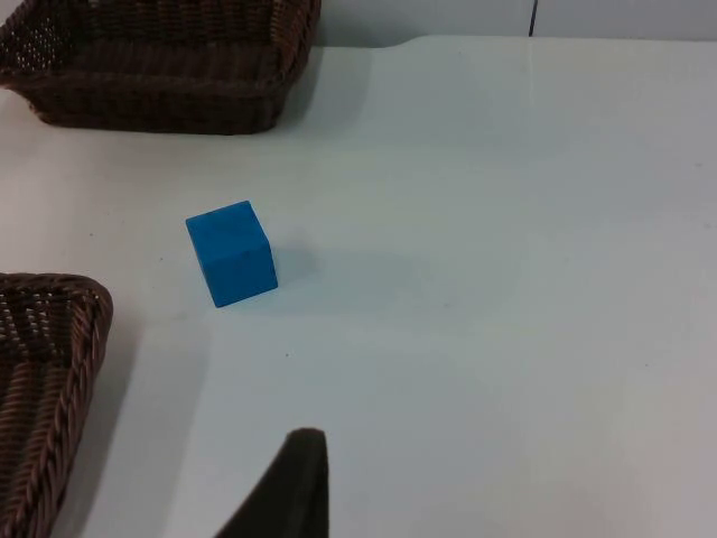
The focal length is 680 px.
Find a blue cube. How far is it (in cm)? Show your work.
Position in the image: (232, 253)
Edge pixels: (218, 209), (249, 297)
Span in the image = √((249 - 218)² + (297 - 209)²) = 93 px
True span ≈ 6.8 cm
Depth = focal length · true span / span in the image = 680 · 6.8 / 93 = 49.7 cm
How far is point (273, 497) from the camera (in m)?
0.09
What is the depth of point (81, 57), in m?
0.71
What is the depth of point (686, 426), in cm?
42.7
